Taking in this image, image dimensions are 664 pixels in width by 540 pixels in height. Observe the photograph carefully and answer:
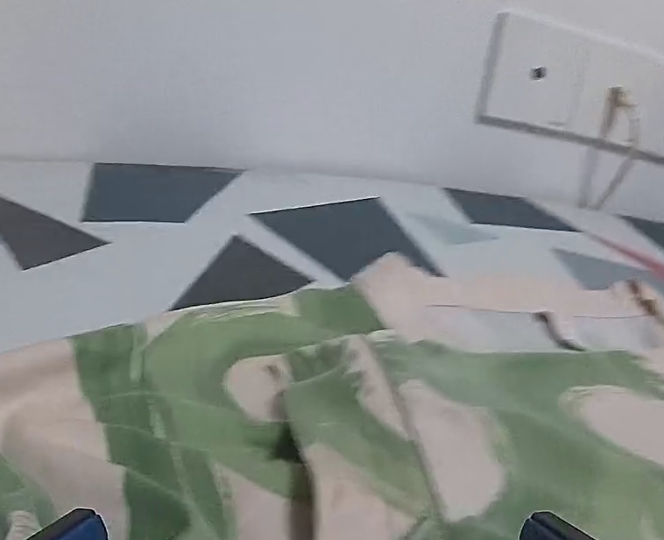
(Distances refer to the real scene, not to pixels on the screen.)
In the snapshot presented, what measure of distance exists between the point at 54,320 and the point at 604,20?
0.500 m

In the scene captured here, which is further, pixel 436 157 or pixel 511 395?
pixel 436 157

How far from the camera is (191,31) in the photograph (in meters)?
0.450

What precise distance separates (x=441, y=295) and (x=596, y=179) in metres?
0.316

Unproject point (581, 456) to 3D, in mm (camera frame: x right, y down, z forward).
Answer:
(90, 65, 215)

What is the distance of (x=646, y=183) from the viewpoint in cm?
59.1

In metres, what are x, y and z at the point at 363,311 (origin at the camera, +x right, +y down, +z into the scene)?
(0.015, 0.019, 0.300)

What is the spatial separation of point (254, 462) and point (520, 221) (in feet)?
1.177

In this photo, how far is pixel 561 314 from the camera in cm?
35.4

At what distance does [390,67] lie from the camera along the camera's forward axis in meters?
0.495

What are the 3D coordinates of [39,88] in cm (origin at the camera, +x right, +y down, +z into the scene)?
(-21.4, -14.1, 43.8)

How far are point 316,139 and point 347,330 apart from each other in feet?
0.847

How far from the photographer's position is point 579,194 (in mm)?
579

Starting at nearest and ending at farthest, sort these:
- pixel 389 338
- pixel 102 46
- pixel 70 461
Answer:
1. pixel 70 461
2. pixel 389 338
3. pixel 102 46

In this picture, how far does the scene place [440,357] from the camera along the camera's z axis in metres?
0.263

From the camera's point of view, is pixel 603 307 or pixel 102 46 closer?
pixel 603 307

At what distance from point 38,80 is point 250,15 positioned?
0.162m

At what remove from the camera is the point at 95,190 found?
0.406 m

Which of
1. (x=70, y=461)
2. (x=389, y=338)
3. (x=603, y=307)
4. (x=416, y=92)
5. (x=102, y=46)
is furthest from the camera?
(x=416, y=92)

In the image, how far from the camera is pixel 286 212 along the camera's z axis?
1.376 feet

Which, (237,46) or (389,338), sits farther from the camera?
(237,46)

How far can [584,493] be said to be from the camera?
0.650 feet

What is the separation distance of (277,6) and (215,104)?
8.8 cm
